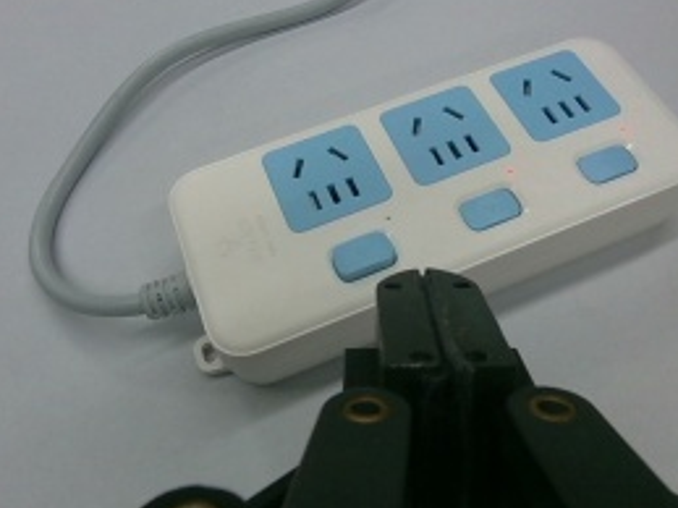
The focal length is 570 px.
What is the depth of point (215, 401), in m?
0.180
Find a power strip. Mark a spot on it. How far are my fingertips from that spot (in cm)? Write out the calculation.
Where the fingertips would meet: pixel (425, 315), depth: about 11.4 cm
Power strip: pixel (524, 163), depth: about 18.2 cm
Ahead = object depth - fingertip depth = 18.2 - 11.4 = 6.8 cm
Right of the fingertips: about 3.8 cm
Down from the fingertips: about -4.4 cm
Total distance = sqrt(ahead^2 + right^2 + down^2) = sqrt(6.8^2 + 3.8^2 + (-4.4)^2) = 8.9 cm
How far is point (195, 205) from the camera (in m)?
0.181
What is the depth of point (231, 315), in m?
0.163
